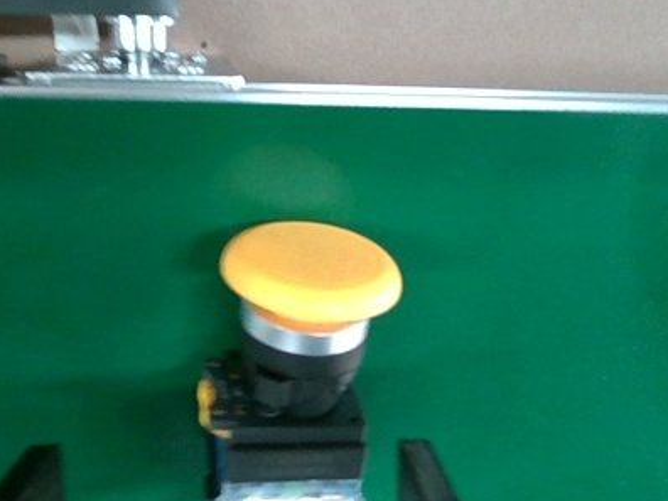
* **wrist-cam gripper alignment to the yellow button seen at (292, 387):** 1.5 centimetres to the right; 2.6 centimetres up
